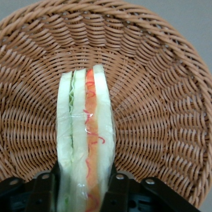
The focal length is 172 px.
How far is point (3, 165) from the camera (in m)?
0.22
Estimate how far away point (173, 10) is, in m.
0.21
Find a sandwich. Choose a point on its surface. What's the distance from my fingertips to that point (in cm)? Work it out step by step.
Where the fingertips would meet: at (87, 163), depth ≈ 16.3 cm
Sandwich: at (85, 132), depth ≈ 14.0 cm
Forward = object depth − fingertip depth = 14.0 − 16.3 = -2.3 cm
Right of the fingertips ≈ 0.0 cm
Down from the fingertips ≈ -3.2 cm
Straight-line distance = √(forward² + right² + down²) = √((-2.3)² + 0.0² + (-3.2)²) = 3.9 cm
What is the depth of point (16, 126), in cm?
22.3
